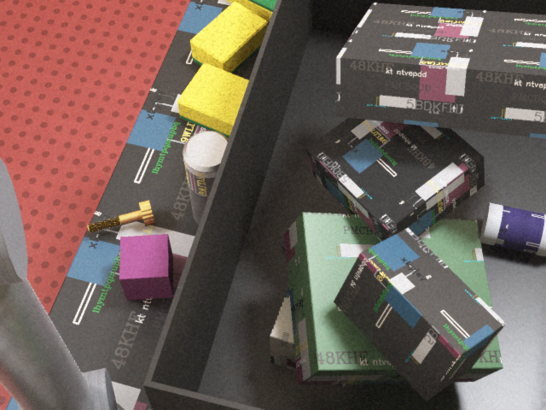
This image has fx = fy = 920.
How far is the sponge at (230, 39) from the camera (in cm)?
122.2
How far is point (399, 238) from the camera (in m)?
0.822
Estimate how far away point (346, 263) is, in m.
0.879
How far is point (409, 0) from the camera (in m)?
1.134
